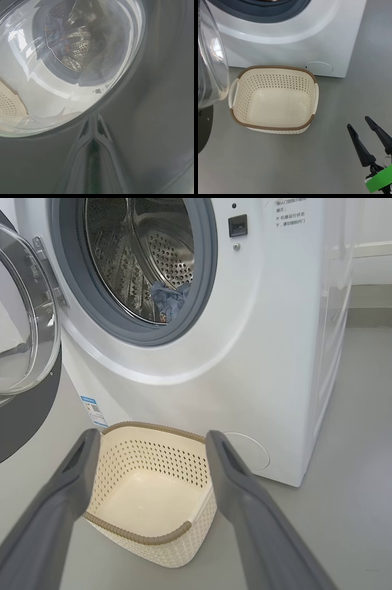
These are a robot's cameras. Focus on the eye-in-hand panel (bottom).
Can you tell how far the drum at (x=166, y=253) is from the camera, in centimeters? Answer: It's roughly 69.5 centimeters from the lens.
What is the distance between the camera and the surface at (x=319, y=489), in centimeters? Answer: That's 53.5 centimeters.
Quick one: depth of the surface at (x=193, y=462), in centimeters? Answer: The depth is 53.1 centimeters.
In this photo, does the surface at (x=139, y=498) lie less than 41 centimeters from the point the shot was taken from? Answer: No
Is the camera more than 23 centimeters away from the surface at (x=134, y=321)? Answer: Yes
